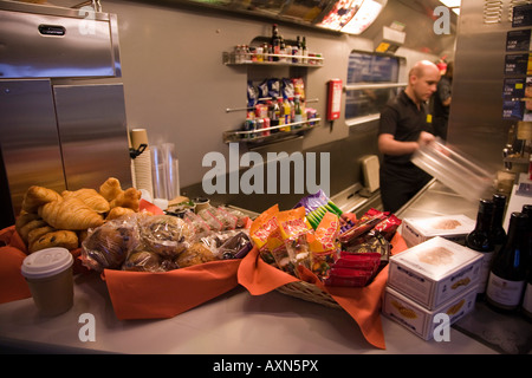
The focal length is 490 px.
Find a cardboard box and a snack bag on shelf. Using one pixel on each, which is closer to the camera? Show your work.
Cardboard box: at (434, 271), depth: about 90.1 cm
Snack bag on shelf: at (294, 236), depth: about 101.2 cm
Depths: 90.1 < 101.2
Closer: cardboard box
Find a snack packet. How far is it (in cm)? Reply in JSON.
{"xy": [324, 245], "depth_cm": 98.1}
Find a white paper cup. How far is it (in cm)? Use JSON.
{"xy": [50, 280], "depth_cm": 95.2}
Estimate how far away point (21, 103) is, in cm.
123.0
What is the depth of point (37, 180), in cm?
128.9
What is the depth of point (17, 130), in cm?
123.7
